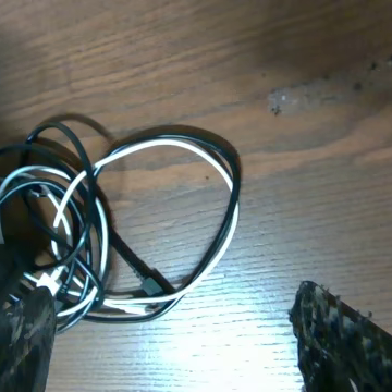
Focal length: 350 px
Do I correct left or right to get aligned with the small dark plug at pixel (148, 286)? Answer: left
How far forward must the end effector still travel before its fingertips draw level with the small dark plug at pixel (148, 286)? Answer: 12.0 centimeters
